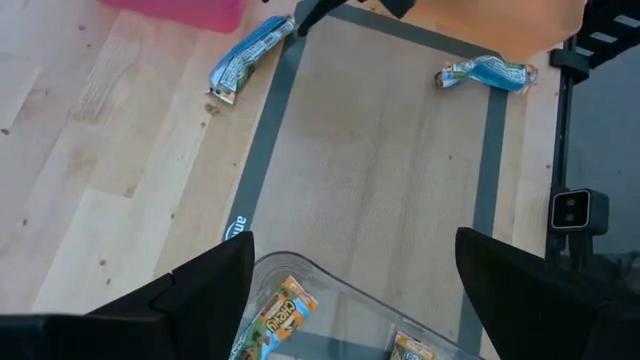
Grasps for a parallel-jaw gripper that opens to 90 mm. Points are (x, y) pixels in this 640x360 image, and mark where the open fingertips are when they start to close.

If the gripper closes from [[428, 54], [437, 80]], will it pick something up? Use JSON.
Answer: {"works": false, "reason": "finger_hits_object"}

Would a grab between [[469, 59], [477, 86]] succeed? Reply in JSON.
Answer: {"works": true}

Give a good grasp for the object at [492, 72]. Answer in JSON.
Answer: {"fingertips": [[468, 53], [473, 93]]}

